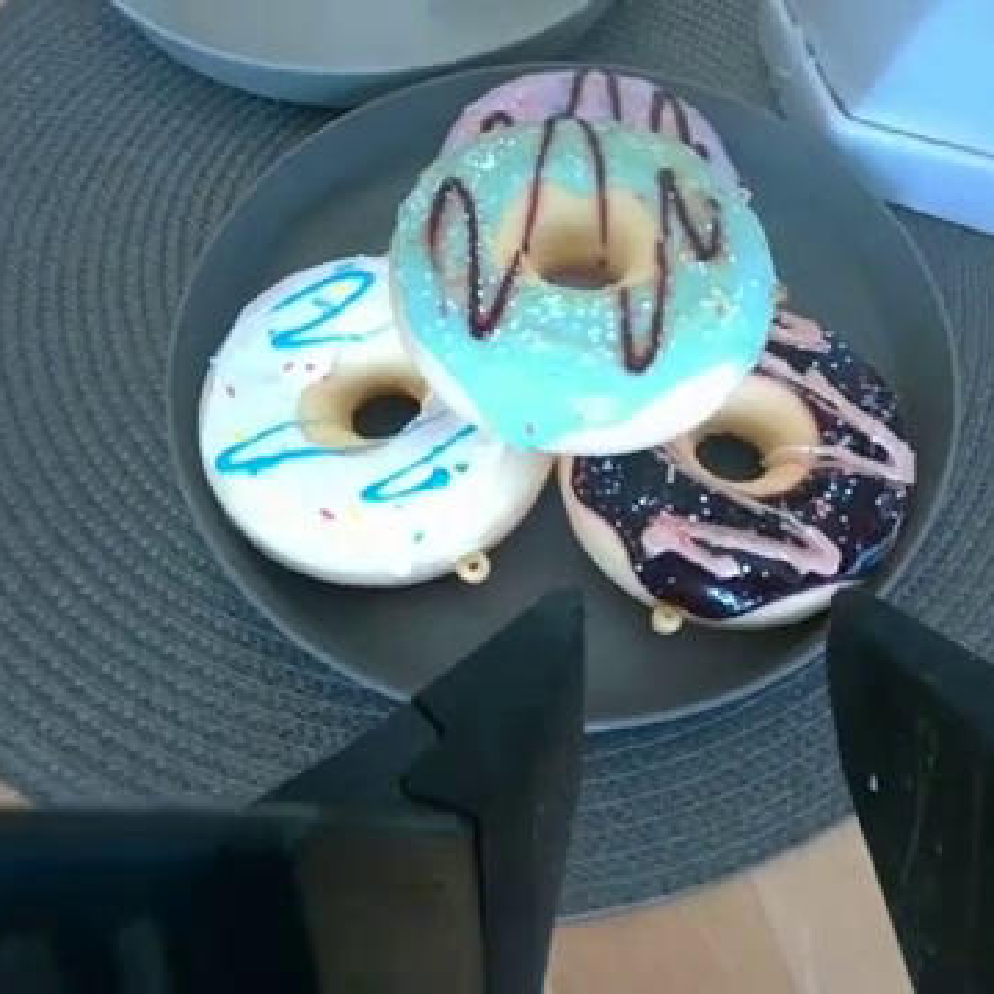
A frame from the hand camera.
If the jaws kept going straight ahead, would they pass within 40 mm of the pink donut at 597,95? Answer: no
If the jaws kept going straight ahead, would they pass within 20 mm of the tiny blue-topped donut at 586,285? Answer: no
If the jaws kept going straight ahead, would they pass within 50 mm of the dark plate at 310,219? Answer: no
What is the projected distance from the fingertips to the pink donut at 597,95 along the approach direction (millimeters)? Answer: Approx. 178 mm.
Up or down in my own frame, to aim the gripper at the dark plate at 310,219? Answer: Go up.
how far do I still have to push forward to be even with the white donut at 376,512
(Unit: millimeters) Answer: Approx. 83 mm.
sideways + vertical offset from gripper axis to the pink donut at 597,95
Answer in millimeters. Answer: Move 21 mm left and 74 mm up.
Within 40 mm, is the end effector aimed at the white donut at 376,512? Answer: no
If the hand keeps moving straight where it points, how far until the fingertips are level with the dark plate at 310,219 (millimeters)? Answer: The dark plate at 310,219 is 166 mm ahead.
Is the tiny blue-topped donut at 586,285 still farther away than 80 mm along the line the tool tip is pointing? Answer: yes
